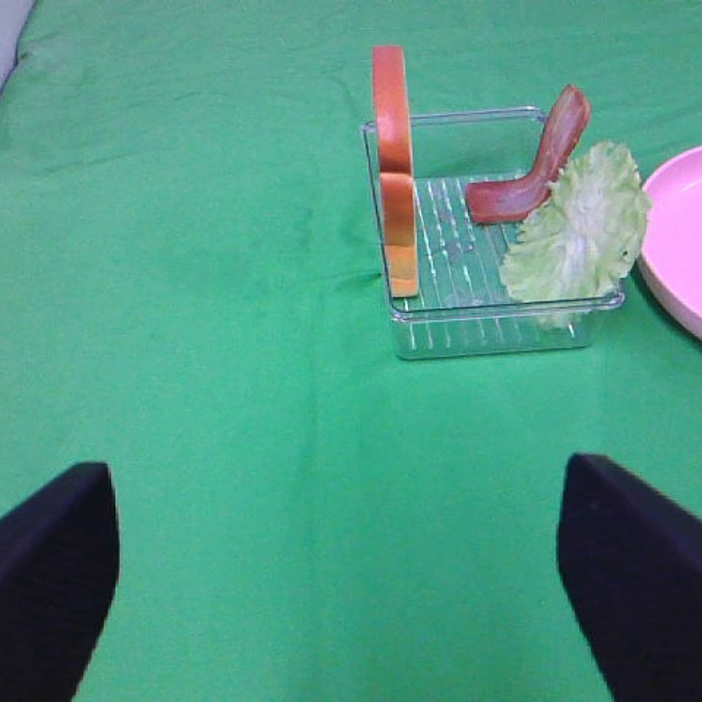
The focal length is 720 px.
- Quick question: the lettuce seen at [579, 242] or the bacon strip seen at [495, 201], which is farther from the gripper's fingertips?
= bacon strip
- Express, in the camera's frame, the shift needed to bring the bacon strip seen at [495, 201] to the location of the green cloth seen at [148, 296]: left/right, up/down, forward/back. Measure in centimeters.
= 24.3 to the left / 7.1 down / 4.4 back
